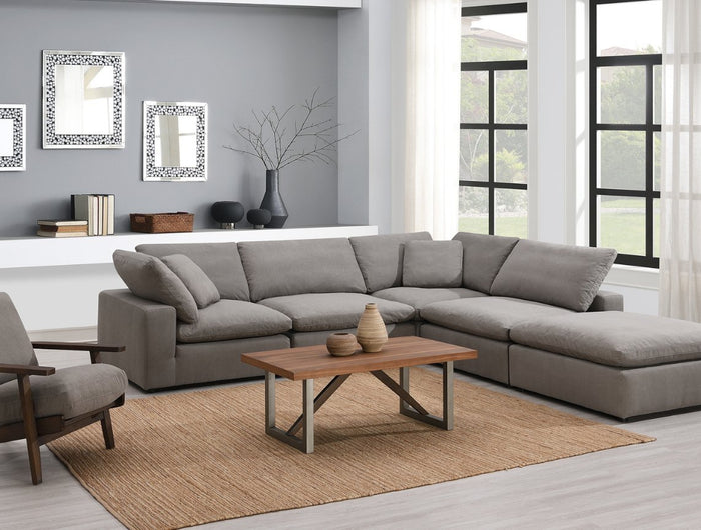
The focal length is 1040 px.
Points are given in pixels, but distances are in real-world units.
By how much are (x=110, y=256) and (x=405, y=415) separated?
335 centimetres

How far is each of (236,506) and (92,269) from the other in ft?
14.6

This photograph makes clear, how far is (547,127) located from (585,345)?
2990 mm

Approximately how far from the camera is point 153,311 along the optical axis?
18.9 ft

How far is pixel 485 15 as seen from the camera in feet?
28.6

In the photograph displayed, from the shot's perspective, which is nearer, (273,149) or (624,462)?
(624,462)

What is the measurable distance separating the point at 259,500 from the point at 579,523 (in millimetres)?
1208

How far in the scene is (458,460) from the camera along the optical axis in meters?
4.55

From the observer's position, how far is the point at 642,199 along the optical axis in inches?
298

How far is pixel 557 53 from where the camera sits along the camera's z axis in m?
7.79

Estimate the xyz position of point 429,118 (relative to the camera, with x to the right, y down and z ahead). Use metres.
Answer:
(0.66, -1.24, 8.75)

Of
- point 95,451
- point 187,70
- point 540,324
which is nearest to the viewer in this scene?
point 95,451

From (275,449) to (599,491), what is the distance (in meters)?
1.46

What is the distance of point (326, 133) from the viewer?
9.20 meters

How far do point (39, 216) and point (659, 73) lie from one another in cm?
473

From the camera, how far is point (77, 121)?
8.05 meters

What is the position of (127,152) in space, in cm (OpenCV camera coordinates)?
(-179, -90, 830)

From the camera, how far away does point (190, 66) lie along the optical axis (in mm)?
8531

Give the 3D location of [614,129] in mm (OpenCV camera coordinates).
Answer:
(1964, -1010, 7715)

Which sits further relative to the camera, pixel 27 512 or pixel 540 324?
pixel 540 324

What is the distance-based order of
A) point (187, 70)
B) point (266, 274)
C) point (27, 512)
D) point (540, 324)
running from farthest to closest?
point (187, 70), point (266, 274), point (540, 324), point (27, 512)

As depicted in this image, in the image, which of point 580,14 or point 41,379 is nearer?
point 41,379

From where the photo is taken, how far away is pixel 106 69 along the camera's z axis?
321 inches
